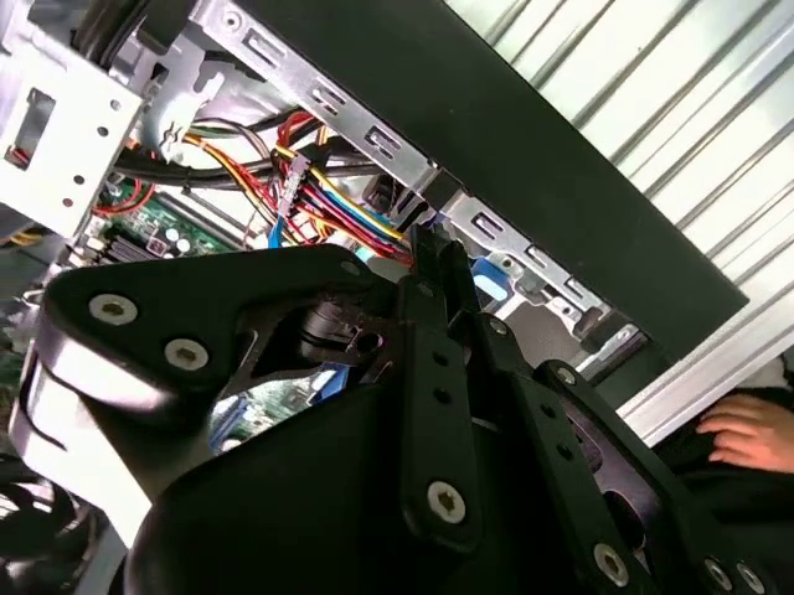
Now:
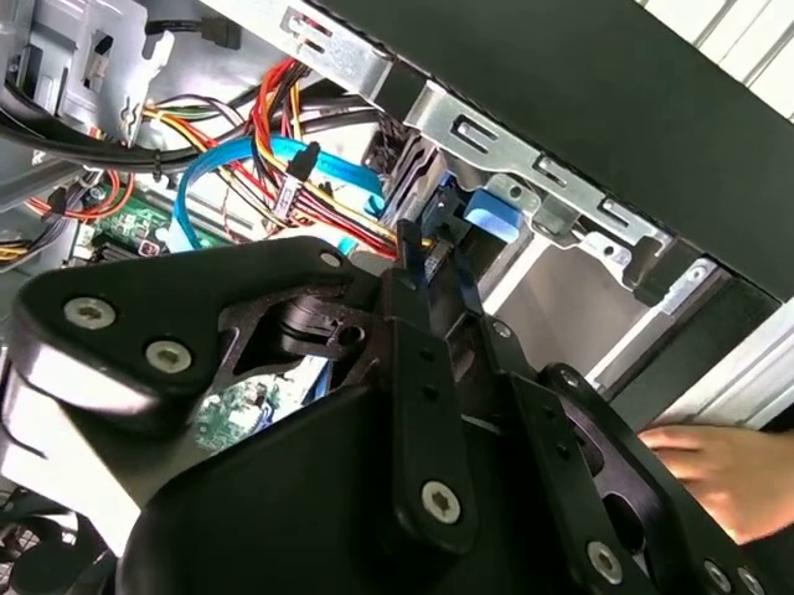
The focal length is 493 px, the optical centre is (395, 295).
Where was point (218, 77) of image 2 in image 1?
[244, 104]
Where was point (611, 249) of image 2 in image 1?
[568, 310]
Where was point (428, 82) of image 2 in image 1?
[461, 188]
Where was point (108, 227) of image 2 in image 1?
[119, 222]
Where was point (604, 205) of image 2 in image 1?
[569, 282]
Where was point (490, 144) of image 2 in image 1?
[498, 234]
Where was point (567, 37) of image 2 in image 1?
[561, 175]
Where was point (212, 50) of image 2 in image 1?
[243, 80]
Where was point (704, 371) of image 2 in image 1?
[621, 403]
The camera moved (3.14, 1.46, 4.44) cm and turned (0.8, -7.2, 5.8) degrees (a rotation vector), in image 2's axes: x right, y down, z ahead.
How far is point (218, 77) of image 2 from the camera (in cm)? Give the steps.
Same point in image 1: (244, 104)
Lens distortion: small
Corrected for the turn = (244, 104) rotated by (-0.8, 7.2, -5.8) degrees = (293, 130)
Parallax in x = 293 - 218 = 75 px
Pixels from centre = 293 - 395 = -102 px
Depth = (focal length * move right - pixels from centre * move ahead) / parallax = (493 * 3.14 - (-102) * 4.44) / 75 = (1548.02 - (-452.88)) / 75 = 2000.9 / 75 = 26.7 cm
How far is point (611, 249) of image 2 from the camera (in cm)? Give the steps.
Same point in image 1: (568, 310)
Lens distortion: small
Corrected for the turn = (568, 310) rotated by (-0.8, 7.2, -5.8) degrees = (642, 296)
Parallax in y = 296 - 249 = 47 px
Pixels from centre = 296 - 295 = 1 px
Depth = (focal length * move down - pixels from centre * move ahead) / parallax = (493 * 1.46 - 1 * 4.44) / 47 = (719.78 - 4.44) / 47 = 715.34 / 47 = 15.2 cm
